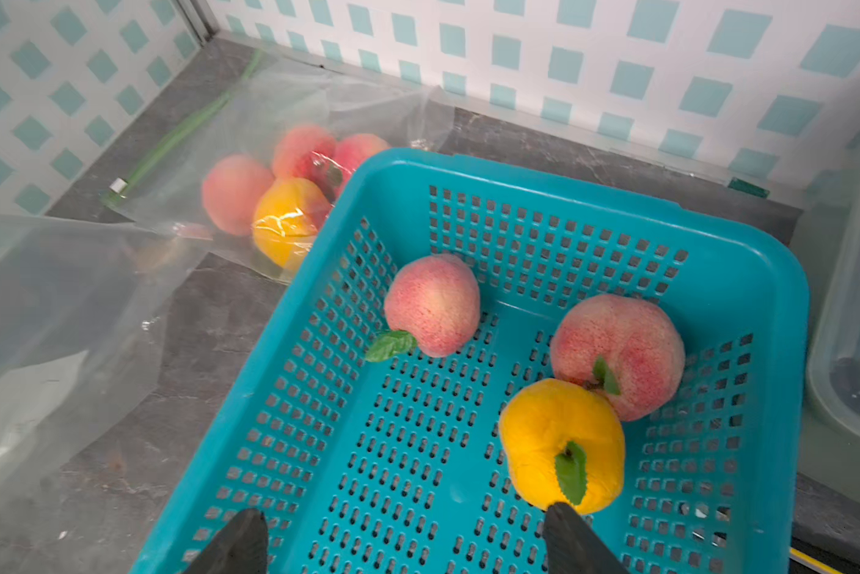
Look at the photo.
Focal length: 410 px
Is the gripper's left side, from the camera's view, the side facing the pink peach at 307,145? yes
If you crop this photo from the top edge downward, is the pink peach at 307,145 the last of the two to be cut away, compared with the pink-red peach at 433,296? no
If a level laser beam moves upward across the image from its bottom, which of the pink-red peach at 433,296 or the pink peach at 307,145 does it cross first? the pink-red peach
